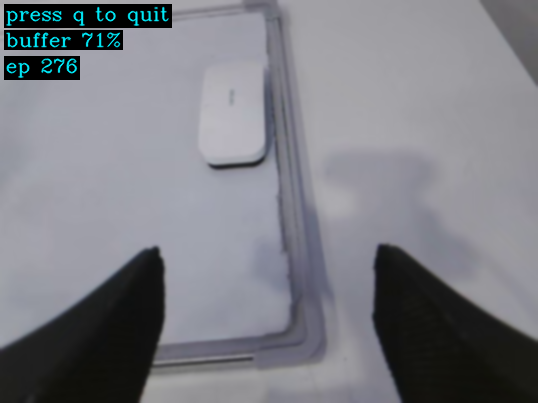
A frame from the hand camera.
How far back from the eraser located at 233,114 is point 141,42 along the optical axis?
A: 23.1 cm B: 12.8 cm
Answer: B
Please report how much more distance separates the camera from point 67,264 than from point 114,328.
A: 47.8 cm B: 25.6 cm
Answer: B
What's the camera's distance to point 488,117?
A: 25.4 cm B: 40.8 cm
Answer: B
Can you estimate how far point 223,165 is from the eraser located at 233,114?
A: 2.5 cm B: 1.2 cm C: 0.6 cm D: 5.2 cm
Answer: D
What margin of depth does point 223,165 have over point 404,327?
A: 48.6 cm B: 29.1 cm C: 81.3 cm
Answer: B
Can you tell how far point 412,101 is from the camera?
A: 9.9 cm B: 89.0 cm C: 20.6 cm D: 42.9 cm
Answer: D
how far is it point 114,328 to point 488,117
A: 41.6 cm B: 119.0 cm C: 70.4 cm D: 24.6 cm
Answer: A
